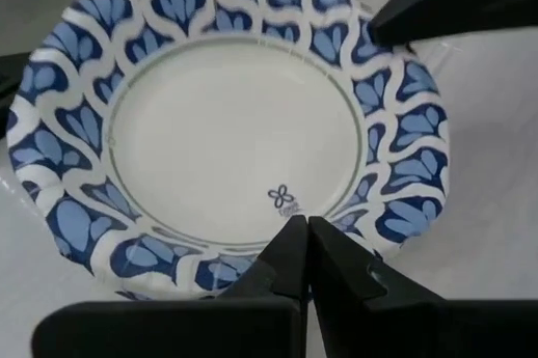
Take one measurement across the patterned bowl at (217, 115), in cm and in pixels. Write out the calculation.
Actual size: about 17.8 cm
Edge pixels: (7, 141), (447, 141)
Size in pixels = 447 - 7 = 440 px
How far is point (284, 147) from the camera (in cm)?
19.0
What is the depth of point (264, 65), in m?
0.209
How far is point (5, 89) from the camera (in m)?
0.200
